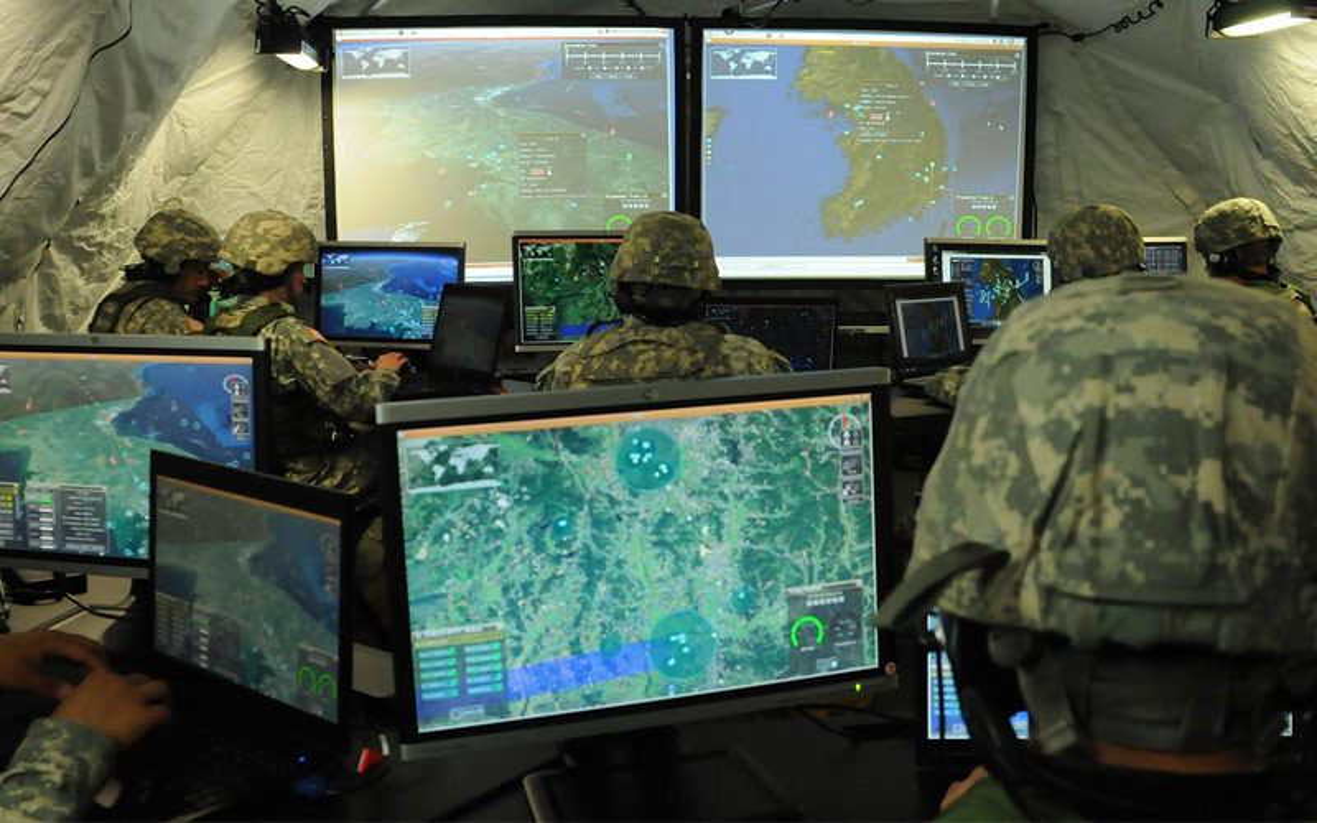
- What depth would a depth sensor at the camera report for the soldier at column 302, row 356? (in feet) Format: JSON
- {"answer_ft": 12.0}
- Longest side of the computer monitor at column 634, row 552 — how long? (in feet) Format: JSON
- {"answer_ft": 2.0}
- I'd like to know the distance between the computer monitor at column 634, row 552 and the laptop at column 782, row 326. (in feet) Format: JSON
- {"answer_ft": 6.9}
